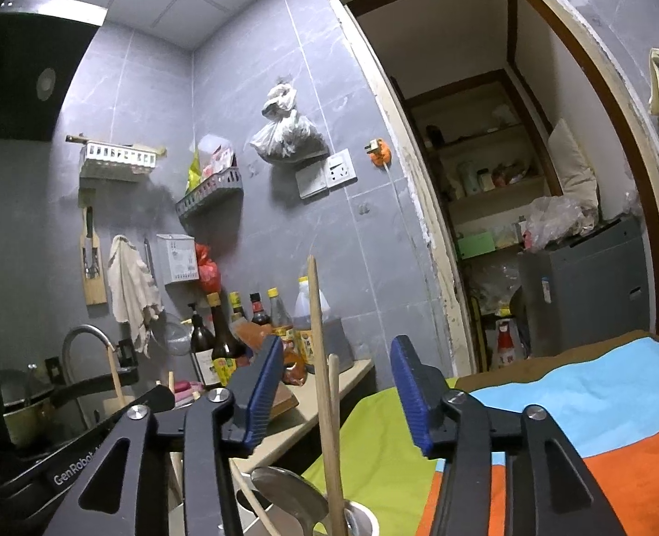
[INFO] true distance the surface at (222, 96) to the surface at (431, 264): 1.000 metres
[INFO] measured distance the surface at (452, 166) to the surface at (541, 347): 1.300 metres
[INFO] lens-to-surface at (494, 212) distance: 1.650 metres
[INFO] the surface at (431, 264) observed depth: 0.635 metres
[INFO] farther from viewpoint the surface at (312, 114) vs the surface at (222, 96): The surface at (222, 96)
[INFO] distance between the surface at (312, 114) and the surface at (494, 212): 1.474 metres
